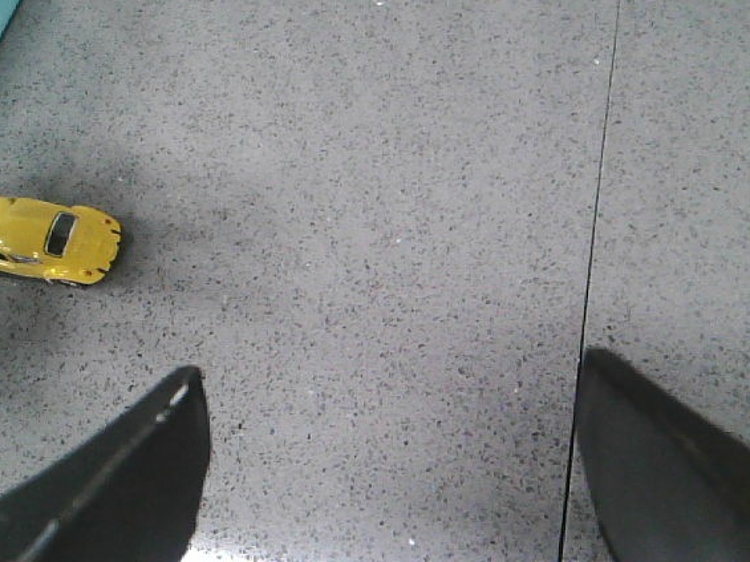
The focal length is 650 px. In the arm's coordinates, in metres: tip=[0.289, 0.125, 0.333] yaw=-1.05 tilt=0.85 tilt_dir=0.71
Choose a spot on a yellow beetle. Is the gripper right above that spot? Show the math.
Yellow beetle: pixel (25, 237)
Where the gripper would land: (501, 501)
Offset right in the image ≈ -0.244 m
Offset up in the image ≈ 0.139 m
Image right, in the arm's axes = (cos(yaw), sin(yaw)) = (cos(-1.05), sin(-1.05)) = (0.498, -0.867)
Image up, in the arm's axes = (-sin(yaw), cos(yaw)) = (0.867, 0.498)
Move = offset right * image right + offset up * image up = -0.244 * (0.498, -0.867) + 0.139 * (0.867, 0.498) = (-0.001, 0.281) m
New position = tip + move = (0.289, 0.125) + (-0.001, 0.281) = (0.288, 0.406) m
Length of the move = sqrt((-0.001)^2 + 0.281^2) = 0.281 m
Lined up (within 0.02 m)? 0.281 >= 0.02, so no
